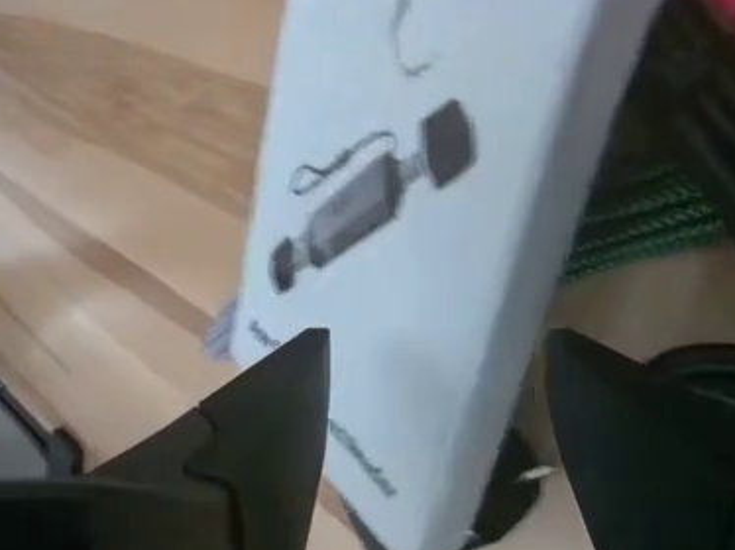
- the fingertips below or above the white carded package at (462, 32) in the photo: below
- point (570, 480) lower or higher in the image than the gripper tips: lower
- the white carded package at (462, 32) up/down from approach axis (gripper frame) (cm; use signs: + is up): 5
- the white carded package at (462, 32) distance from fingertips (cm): 5
